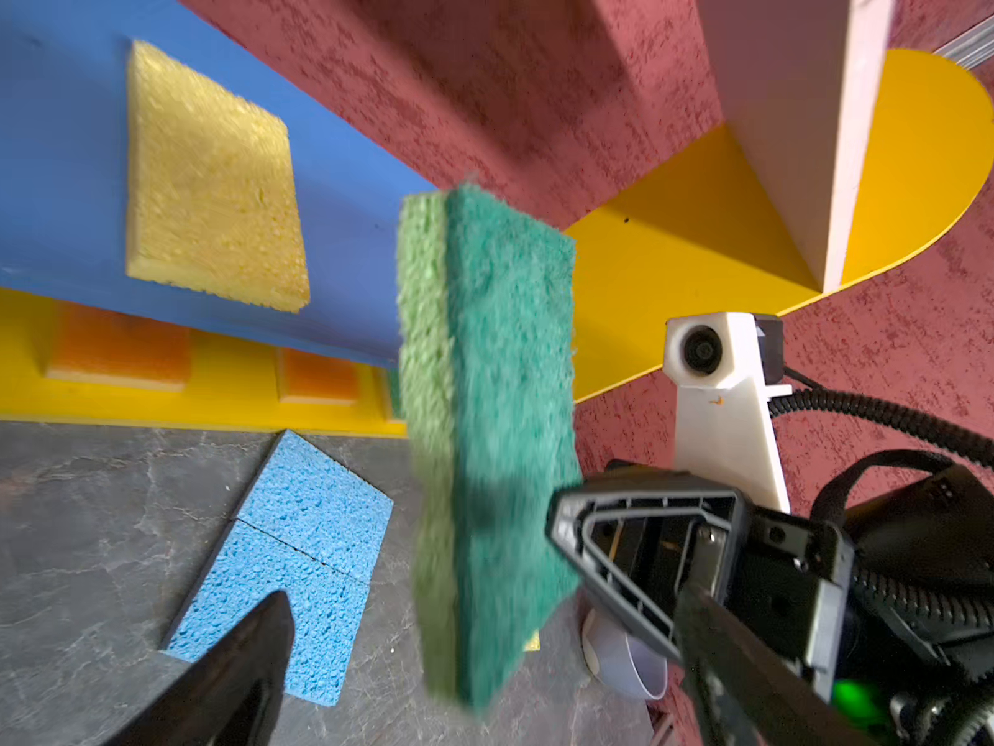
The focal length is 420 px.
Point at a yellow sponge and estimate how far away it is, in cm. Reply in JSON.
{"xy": [211, 181], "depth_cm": 20.7}
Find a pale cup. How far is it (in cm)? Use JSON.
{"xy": [627, 659], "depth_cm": 51.5}
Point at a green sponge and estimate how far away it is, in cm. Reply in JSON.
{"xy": [499, 420], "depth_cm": 10.5}
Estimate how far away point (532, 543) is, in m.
0.124
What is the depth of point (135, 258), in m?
0.170
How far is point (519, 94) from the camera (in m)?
0.501
